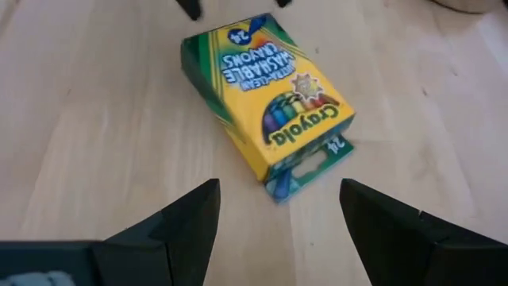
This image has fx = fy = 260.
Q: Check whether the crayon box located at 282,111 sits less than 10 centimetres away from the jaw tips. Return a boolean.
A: True
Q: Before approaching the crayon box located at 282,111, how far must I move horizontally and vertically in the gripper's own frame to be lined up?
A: 0.5 centimetres to the right and 2.1 centimetres up
